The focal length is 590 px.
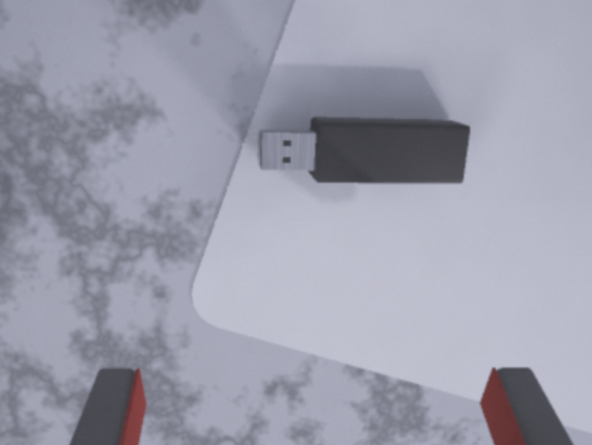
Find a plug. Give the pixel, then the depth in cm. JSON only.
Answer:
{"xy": [370, 150], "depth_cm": 12.6}

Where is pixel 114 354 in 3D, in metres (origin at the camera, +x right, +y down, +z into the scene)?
(-0.045, 0.033, 0.144)

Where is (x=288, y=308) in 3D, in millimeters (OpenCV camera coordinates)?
(-2, 22, 147)

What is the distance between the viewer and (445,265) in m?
0.15

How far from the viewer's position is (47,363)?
14.2 cm

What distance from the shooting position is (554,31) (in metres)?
0.14

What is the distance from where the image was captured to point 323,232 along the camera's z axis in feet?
0.47

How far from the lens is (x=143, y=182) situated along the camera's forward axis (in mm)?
133

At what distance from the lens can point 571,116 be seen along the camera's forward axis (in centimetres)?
14.3

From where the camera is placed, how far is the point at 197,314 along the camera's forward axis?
0.474 feet

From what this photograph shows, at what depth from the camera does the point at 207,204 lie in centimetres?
13.7

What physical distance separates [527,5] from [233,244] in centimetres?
8.6
